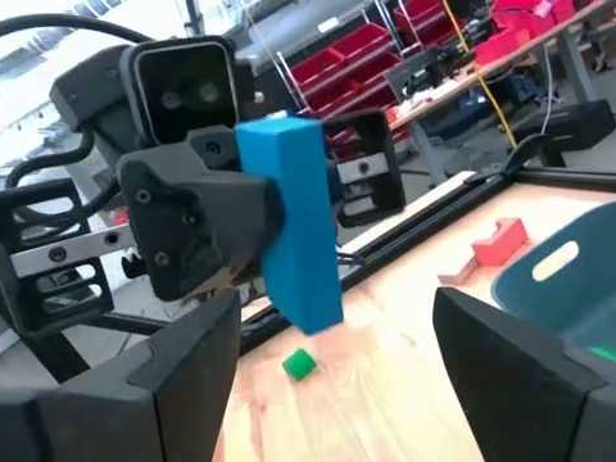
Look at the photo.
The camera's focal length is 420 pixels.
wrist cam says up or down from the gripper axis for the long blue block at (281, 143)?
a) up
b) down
a
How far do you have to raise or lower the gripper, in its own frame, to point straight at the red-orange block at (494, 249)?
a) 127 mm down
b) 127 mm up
a
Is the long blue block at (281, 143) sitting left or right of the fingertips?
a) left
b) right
a
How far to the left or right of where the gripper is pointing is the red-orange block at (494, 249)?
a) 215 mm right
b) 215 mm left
a
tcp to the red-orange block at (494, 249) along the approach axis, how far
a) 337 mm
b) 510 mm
a
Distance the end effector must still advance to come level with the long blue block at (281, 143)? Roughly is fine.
8 mm
